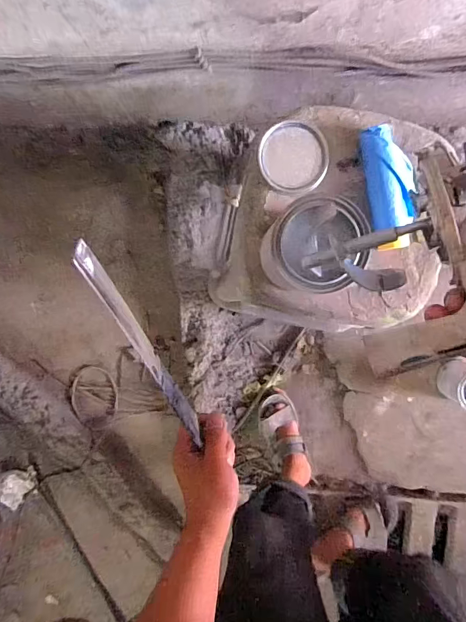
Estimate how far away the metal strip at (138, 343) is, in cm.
34.9
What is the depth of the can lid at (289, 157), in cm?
54.1
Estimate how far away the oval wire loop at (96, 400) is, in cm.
115.6
